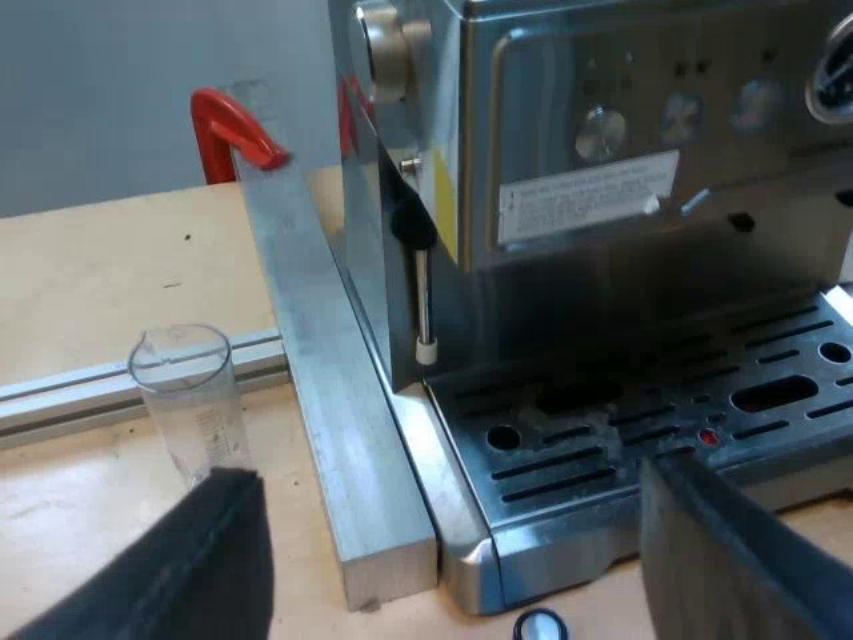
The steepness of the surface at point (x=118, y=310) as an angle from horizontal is 0 deg.
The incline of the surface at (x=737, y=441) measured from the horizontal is 3 deg.
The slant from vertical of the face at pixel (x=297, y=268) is 89 deg.
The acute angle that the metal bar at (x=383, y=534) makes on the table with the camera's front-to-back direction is 16 deg.
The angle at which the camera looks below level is 41 deg.
